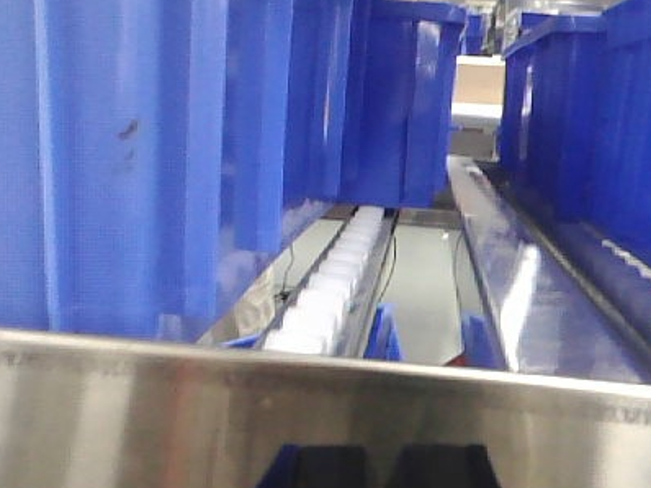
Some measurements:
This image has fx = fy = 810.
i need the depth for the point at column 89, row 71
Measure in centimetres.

23.5 centimetres

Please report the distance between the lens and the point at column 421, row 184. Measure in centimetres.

77.1 centimetres

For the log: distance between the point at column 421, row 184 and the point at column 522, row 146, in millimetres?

158 millimetres

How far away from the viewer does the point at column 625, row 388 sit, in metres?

0.210 metres

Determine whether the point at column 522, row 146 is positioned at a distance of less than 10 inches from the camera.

no

